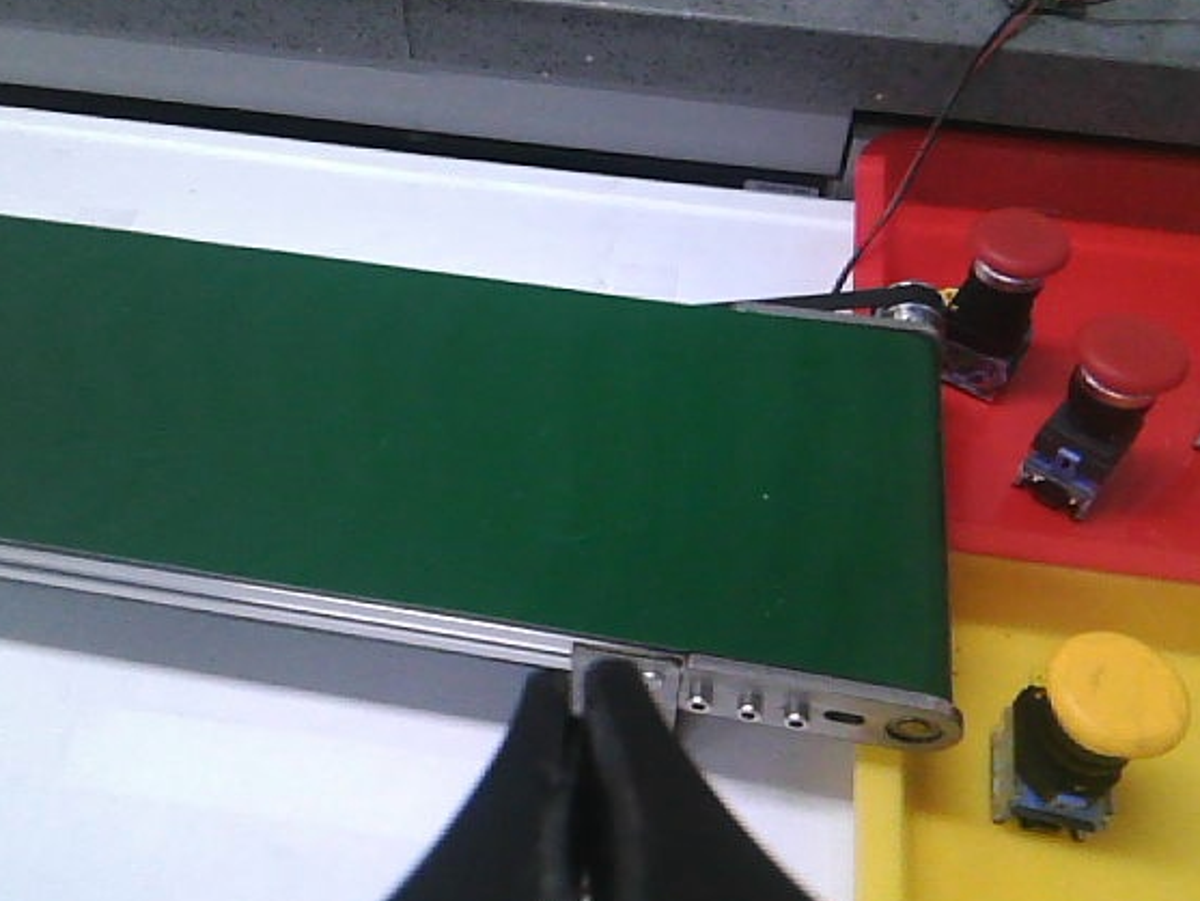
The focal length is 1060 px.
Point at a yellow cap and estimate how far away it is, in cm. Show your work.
Pixel: (1119, 699)
Edges: (1050, 695), (1185, 695)
Apparent size = 1185 - 1050 = 135 px
Real size ≈ 3.6 cm
Distance = focal length · real size / apparent size = 1060 · 3.6 / 135 = 28.3 cm
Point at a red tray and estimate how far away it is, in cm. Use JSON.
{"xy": [1166, 225], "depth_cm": 52.6}
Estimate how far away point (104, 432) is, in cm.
36.3
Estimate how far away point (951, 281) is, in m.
0.512
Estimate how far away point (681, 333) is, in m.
0.393
